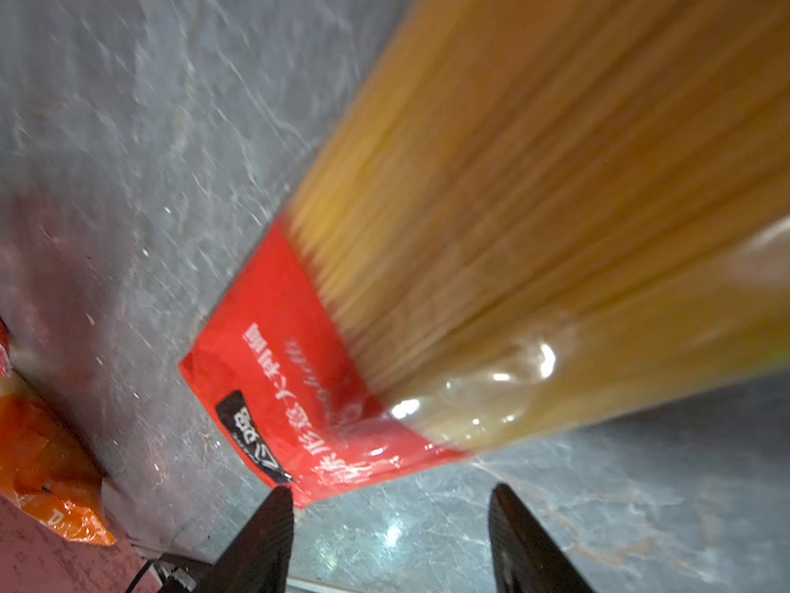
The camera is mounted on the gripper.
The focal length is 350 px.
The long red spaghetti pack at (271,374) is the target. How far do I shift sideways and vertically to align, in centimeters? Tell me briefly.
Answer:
Approximately 3.6 centimetres left and 1.7 centimetres up.
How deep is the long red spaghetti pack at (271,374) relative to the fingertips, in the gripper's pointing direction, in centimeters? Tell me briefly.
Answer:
Approx. 3.2 centimetres.
